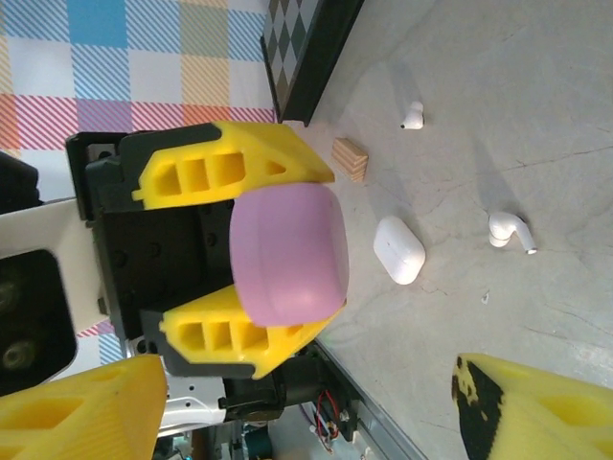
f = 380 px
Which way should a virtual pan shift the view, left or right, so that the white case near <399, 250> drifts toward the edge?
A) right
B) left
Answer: B
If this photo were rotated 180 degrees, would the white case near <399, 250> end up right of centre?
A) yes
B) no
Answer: B
